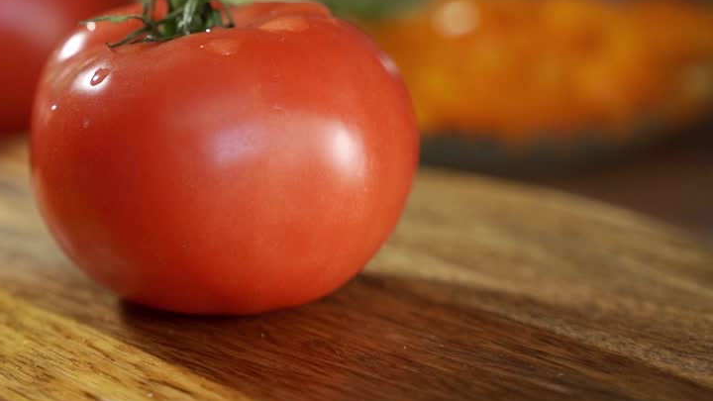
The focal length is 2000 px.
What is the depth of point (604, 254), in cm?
40.9
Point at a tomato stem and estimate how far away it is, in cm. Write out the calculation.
Pixel: (174, 11)
Edge pixels: (93, 20), (223, 1)
Size in pixels = √((223 − 93)² + (20 − 1)²) = 131 px
Real size ≈ 2.4 cm
Distance = focal length × real size / size in pixels = 2000 × 2.4 / 131 = 36.6 cm
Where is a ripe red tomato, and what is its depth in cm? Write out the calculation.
Pixel: (222, 156)
Edge pixels: (32, 164), (415, 150)
Size in pixels = √((415 − 32)² + (164 − 150)²) = 383 px
Real size ≈ 6.8 cm
Distance = focal length × real size / size in pixels = 2000 × 6.8 / 383 = 35.5 cm
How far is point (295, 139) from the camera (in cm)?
34.9
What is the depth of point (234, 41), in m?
0.355
